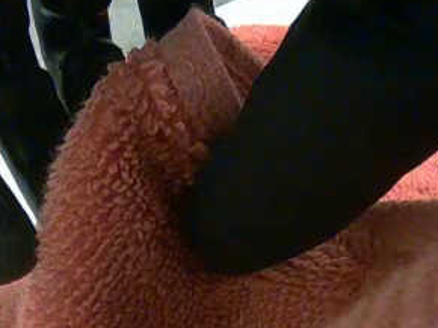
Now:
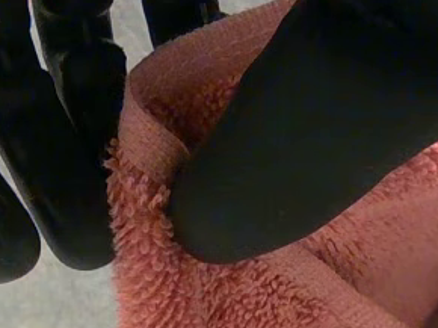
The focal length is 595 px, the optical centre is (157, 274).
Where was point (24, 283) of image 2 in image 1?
out of view
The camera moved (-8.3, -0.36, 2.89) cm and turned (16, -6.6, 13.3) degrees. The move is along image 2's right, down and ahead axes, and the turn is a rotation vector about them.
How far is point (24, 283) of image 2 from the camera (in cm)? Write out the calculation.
Match in image 1: out of view, so can't triangulate
Estimated depth ≈ 61.3 cm
